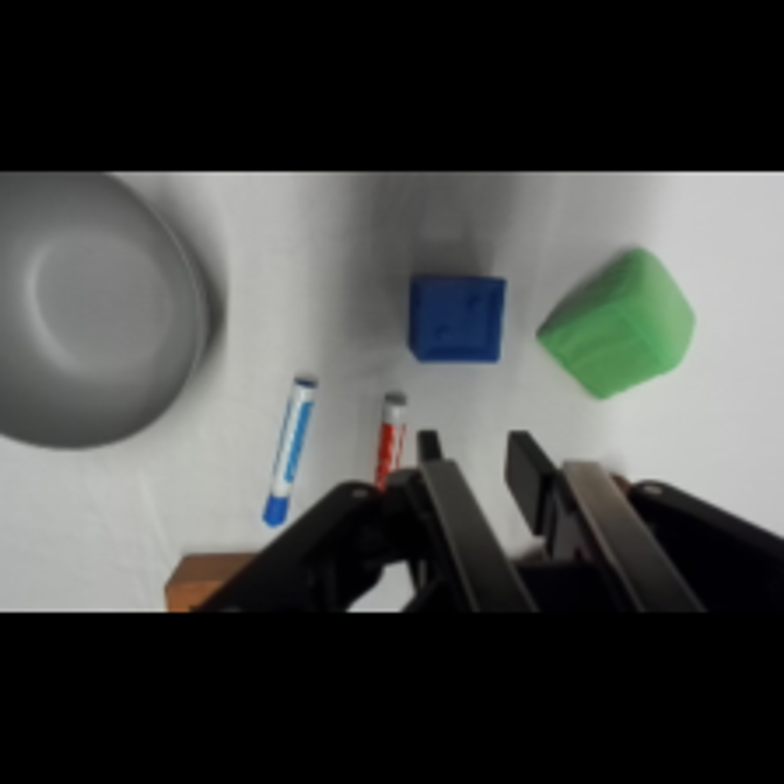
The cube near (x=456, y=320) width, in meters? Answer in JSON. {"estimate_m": 0.061}
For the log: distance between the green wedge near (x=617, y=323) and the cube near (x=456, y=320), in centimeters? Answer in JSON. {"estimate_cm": 12.1}
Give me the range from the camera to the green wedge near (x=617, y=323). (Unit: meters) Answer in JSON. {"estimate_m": 0.305}
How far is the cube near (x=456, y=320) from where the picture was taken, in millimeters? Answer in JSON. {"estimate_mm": 284}
